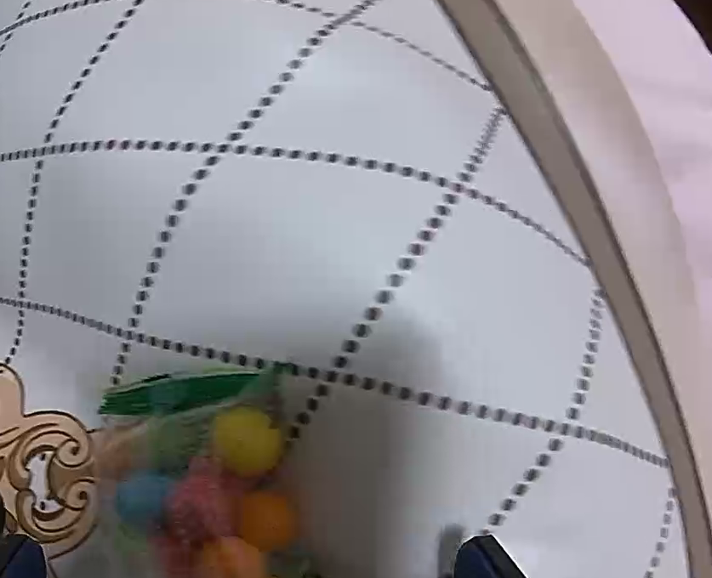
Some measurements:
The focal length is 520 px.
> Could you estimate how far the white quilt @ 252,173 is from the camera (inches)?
5.0 inches.
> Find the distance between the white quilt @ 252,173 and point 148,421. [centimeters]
7.1 centimeters or so.
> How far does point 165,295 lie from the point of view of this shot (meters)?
It's roughly 0.126 meters from the lens.
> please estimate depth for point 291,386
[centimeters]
Maybe 11.9 centimeters.
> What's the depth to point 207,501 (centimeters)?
Maybe 11.2 centimeters.
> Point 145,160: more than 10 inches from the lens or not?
no
